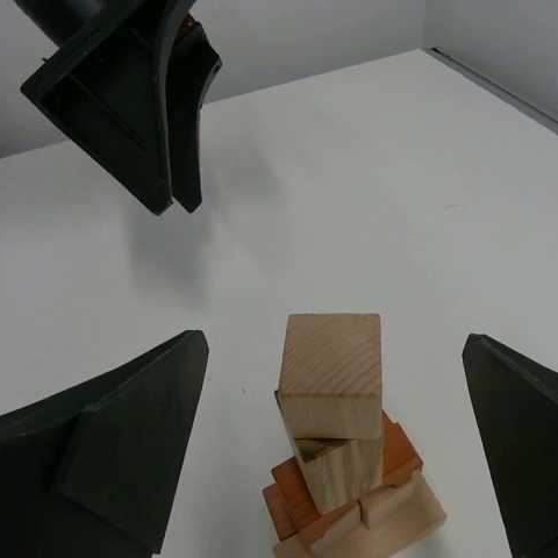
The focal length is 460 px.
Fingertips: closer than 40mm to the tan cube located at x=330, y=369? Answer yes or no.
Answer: Yes
